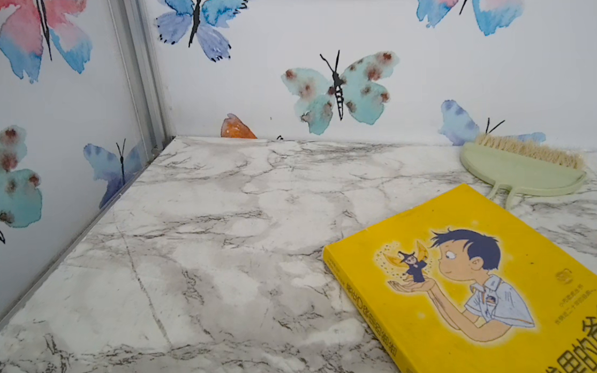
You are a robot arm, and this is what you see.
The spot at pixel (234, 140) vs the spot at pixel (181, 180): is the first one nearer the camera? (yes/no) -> No.
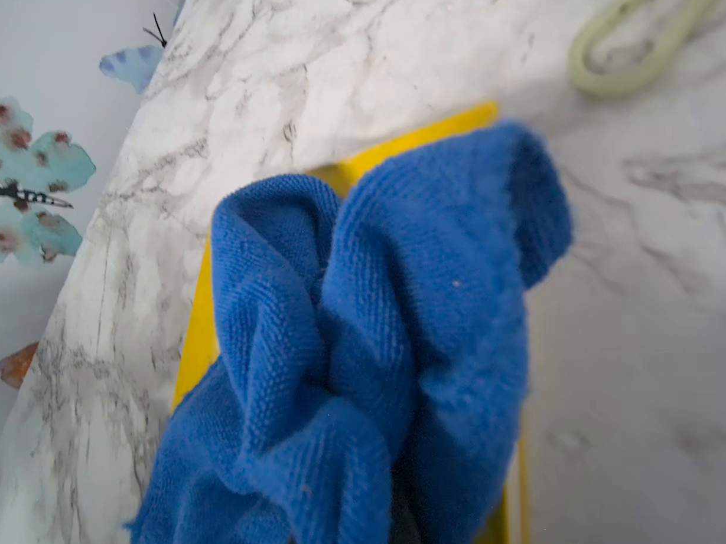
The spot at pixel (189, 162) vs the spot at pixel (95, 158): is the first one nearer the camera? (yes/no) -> Yes.
